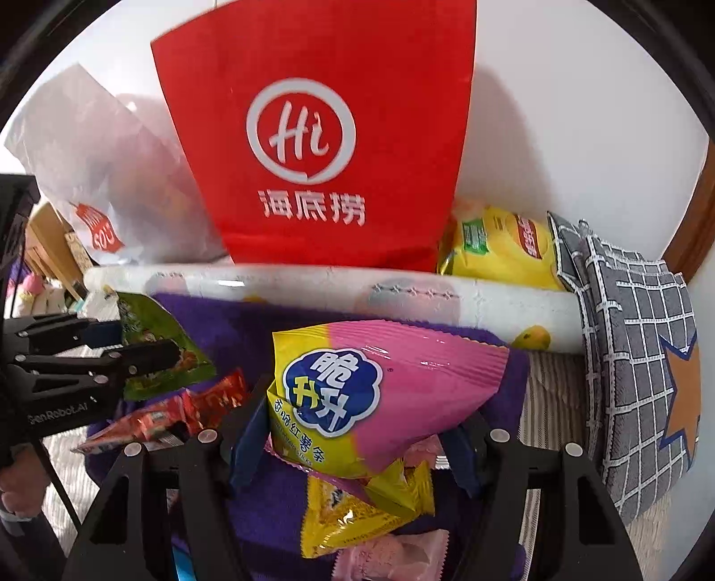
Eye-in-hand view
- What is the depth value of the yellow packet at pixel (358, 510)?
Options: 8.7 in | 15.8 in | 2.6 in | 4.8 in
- 4.8 in
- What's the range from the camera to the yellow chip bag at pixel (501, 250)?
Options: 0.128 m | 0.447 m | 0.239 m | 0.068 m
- 0.239 m
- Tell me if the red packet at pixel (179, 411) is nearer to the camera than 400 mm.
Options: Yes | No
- Yes
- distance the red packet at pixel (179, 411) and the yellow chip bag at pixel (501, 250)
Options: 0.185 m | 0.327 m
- 0.327 m
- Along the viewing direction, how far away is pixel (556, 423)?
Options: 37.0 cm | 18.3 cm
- 18.3 cm
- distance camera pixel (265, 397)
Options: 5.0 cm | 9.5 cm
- 9.5 cm
